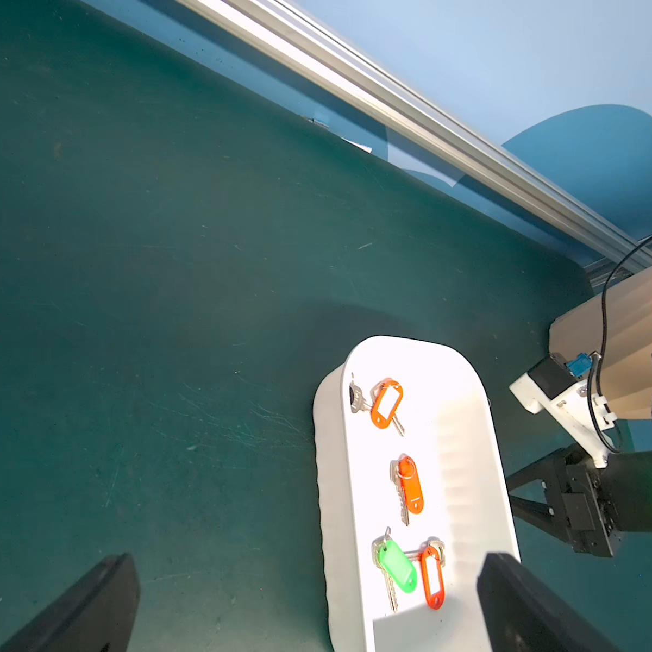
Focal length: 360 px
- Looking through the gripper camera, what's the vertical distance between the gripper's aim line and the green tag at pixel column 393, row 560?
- down: 0.196 metres
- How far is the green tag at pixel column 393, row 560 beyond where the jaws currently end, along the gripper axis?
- approx. 0.128 metres
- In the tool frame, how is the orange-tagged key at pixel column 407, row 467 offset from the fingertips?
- right: 0.088 metres / down: 0.156 metres / forward: 0.184 metres
